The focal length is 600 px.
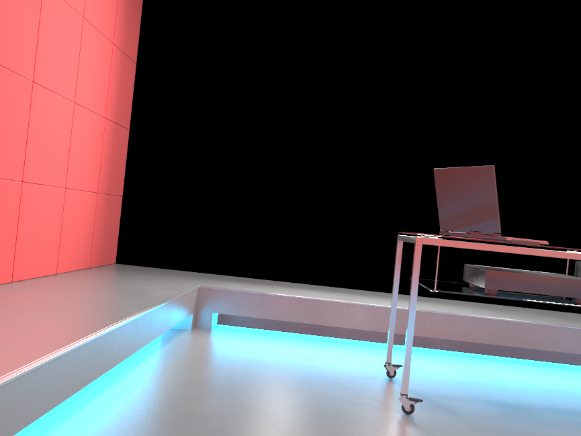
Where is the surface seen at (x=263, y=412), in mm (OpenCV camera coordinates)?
(-96, 692, 2126)

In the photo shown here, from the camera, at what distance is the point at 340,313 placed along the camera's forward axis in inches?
138

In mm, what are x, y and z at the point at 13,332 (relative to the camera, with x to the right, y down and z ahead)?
(-875, 360, 1861)

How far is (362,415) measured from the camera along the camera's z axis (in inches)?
87.1

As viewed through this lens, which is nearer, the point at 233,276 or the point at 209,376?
the point at 209,376

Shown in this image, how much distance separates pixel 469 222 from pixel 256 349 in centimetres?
134

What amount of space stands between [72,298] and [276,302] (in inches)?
50.3

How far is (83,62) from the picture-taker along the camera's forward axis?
3487mm

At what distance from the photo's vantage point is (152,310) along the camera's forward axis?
101 inches

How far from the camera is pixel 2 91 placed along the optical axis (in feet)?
8.71

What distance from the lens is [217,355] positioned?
291 centimetres

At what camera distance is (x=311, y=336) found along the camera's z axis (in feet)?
12.1

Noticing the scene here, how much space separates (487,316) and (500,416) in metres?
1.17

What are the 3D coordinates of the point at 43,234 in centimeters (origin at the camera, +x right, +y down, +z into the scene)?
(-134, 9, 320)

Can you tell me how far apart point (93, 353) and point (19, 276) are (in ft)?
4.27

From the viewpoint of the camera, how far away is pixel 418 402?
2262 mm

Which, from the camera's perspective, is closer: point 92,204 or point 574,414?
point 574,414

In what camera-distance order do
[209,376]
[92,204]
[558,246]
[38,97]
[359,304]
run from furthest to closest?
[558,246] → [92,204] → [359,304] → [38,97] → [209,376]

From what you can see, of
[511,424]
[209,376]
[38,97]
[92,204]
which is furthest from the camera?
[92,204]

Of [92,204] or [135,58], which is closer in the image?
[92,204]

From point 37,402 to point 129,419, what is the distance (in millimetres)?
428

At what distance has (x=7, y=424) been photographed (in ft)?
4.57

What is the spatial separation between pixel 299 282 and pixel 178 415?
2.38 m
